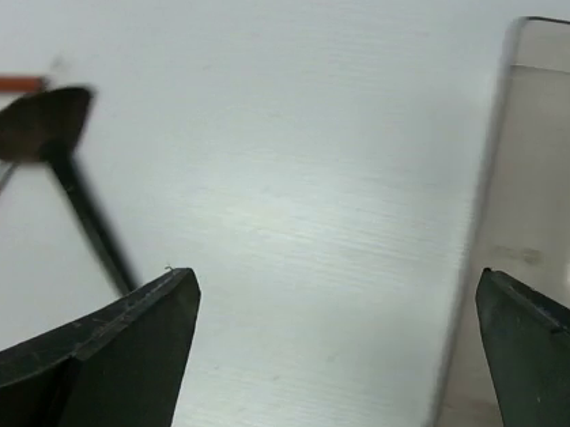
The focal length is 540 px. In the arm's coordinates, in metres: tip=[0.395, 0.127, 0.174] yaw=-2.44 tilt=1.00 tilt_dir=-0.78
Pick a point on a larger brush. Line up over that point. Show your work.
Larger brush: at (41, 125)
Spot straight below the gripper: (378, 279)
Gap right in the image ≈ -0.219 m
Gap up in the image ≈ 0.100 m
Image right, in the arm's axes = (cos(yaw), sin(yaw)) = (cos(-2.44), sin(-2.44)) = (-0.764, -0.645)
Image up, in the arm's axes = (-sin(yaw), cos(yaw)) = (0.645, -0.764)
Move = gap right × image right + gap up × image up = -0.219 × (-0.764, -0.645) + 0.100 × (0.645, -0.764) = (0.232, 0.065) m
New position = tip + move = (0.395, 0.127) + (0.232, 0.065) = (0.627, 0.192) m
Distance to move = √(0.232² + 0.065²) = 0.241 m
Lined up to begin with (within 0.02 m)? 0.241 ≥ 0.02, so no
